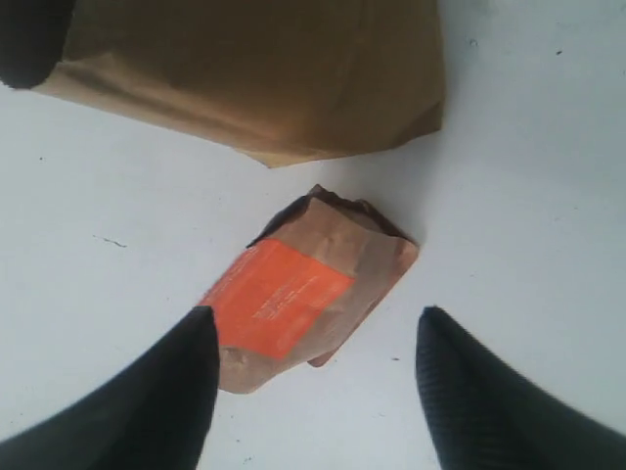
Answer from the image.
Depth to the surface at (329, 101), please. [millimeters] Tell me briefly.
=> The camera is 257 mm from the surface at (329, 101).
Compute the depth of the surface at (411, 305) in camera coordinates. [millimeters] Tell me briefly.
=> The camera is 355 mm from the surface at (411, 305).
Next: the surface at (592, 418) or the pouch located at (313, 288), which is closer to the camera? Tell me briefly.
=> Going with the surface at (592, 418).
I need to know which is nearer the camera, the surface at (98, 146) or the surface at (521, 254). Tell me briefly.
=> The surface at (521, 254) is closest.
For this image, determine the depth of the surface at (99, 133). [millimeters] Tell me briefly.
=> 493 mm or so.
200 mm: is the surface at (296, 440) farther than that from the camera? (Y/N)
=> Y
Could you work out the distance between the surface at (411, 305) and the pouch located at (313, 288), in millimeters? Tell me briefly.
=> 120 mm or so.
